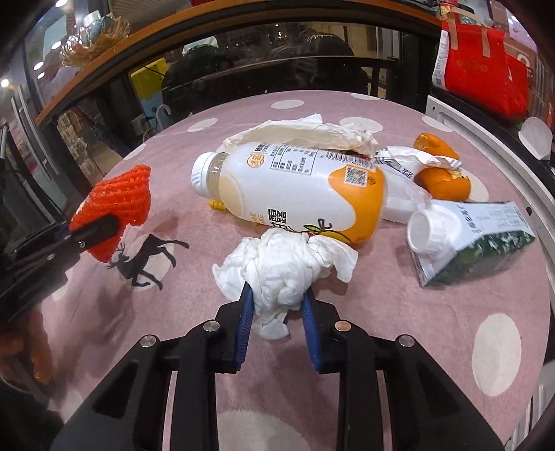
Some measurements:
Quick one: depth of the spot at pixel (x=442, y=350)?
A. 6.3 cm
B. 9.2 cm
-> B. 9.2 cm
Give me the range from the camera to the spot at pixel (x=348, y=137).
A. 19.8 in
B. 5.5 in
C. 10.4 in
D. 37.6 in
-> B. 5.5 in
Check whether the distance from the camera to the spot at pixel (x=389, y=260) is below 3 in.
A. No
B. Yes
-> A. No
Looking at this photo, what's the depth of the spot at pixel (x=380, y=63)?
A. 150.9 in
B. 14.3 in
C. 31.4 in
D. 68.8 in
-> C. 31.4 in
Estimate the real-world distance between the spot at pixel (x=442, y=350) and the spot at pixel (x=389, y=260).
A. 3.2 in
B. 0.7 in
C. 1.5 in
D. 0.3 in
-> A. 3.2 in
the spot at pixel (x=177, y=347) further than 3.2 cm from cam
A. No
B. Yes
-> B. Yes
